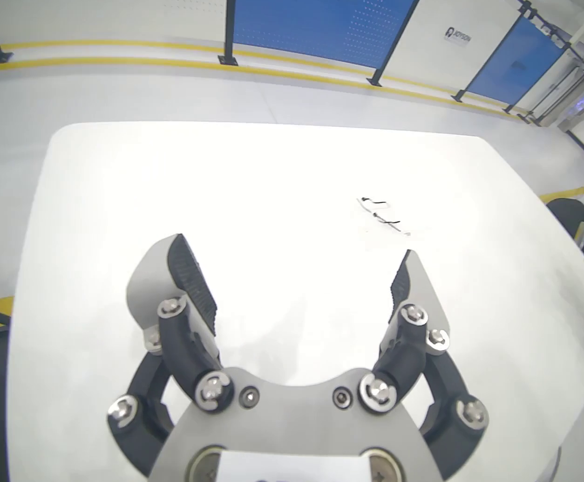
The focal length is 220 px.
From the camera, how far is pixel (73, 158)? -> 9.8 in.
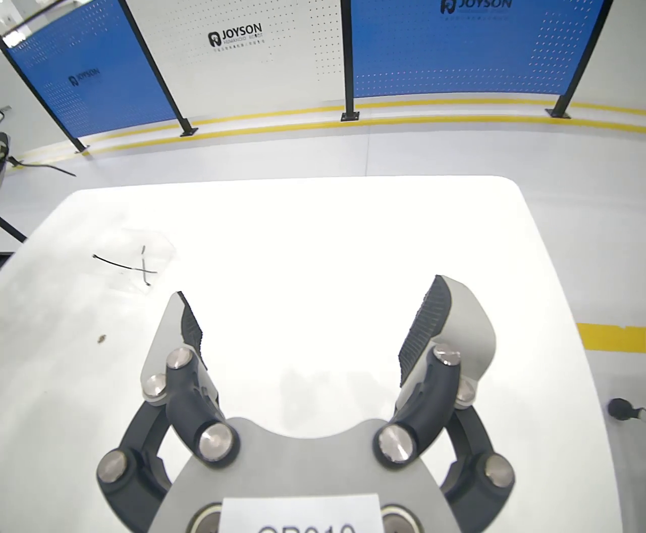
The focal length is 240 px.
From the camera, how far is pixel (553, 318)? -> 9.5 in.
